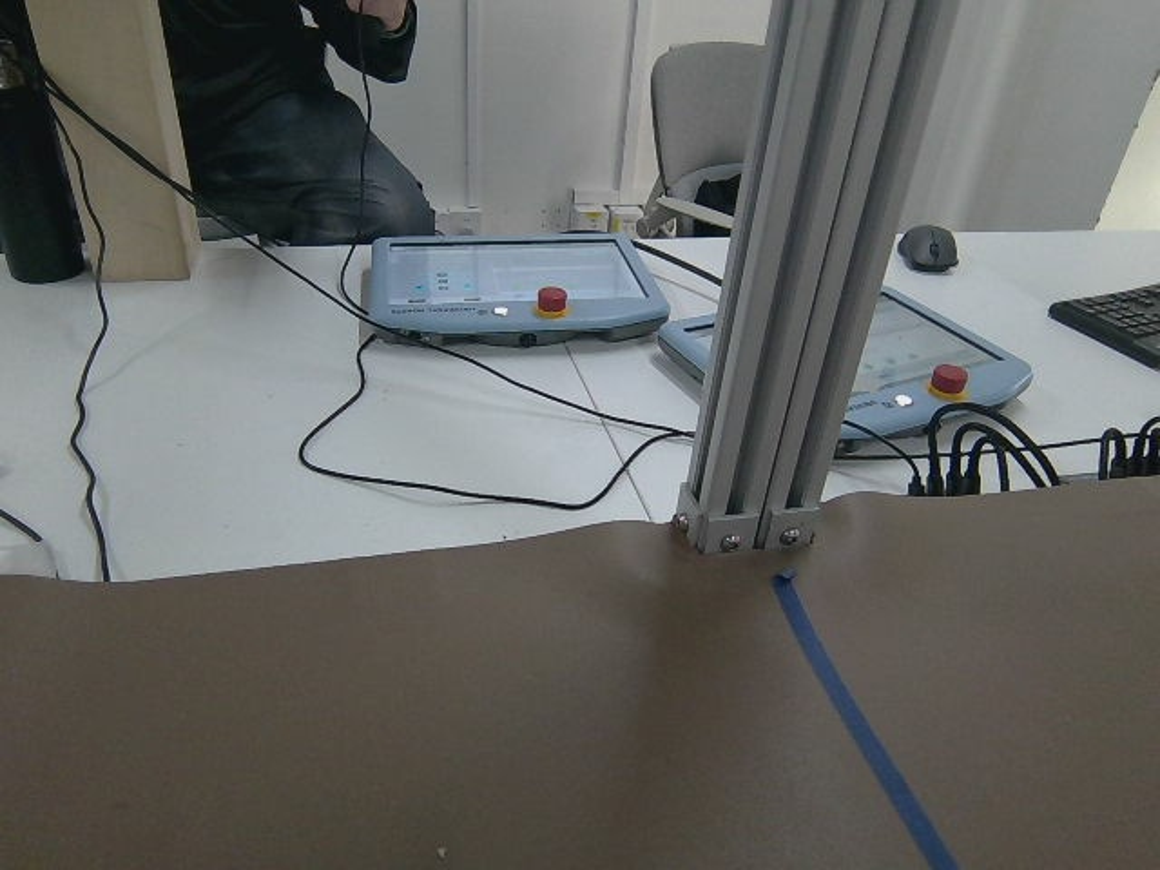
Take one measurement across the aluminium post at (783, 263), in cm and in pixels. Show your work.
Actual span: about 6.7 cm
Edges: (728, 249), (879, 289)
Span in the image = sqrt((879 - 728)^2 + (289 - 249)^2) = 156 px
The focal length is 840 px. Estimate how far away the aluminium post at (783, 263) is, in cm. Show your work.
Depth = focal length * actual span / span in the image = 840 * 6.7 / 156 = 36.1 cm
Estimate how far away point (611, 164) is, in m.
2.273
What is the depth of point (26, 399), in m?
0.691
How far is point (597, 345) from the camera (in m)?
0.833
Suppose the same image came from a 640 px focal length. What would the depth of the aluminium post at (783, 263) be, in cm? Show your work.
Depth = focal length * actual span / span in the image = 640 * 6.7 / 156 = 27.5 cm
